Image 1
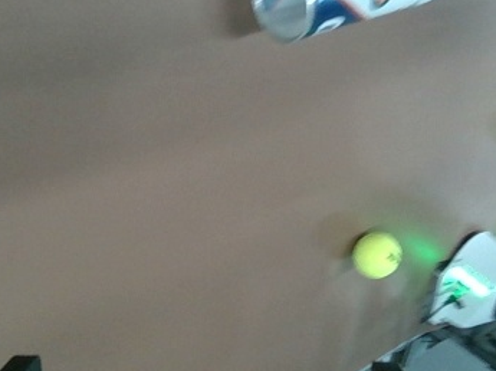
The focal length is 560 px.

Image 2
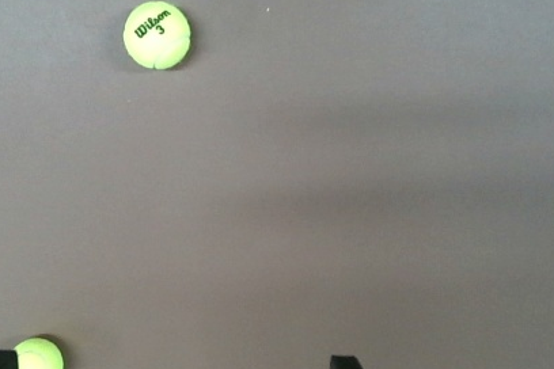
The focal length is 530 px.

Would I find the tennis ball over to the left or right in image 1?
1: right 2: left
1
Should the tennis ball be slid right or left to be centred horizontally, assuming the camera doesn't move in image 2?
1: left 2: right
2
